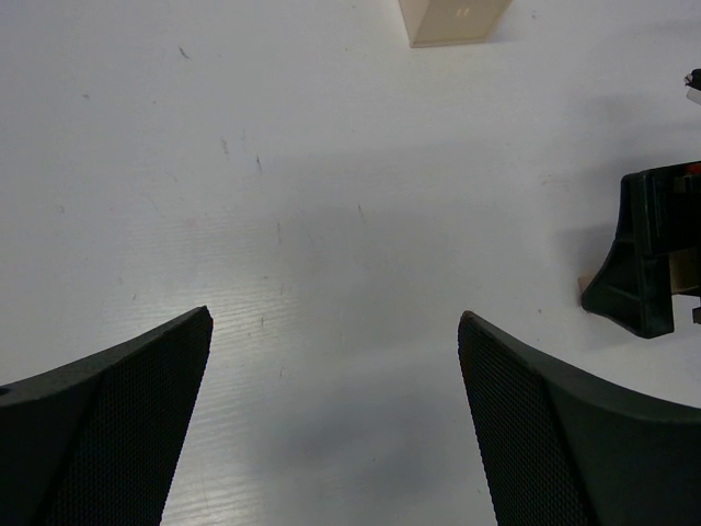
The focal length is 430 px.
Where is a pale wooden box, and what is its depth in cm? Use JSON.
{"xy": [436, 22], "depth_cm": 34.7}
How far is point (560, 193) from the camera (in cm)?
36.4
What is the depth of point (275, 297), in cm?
31.1
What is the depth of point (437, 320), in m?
0.325
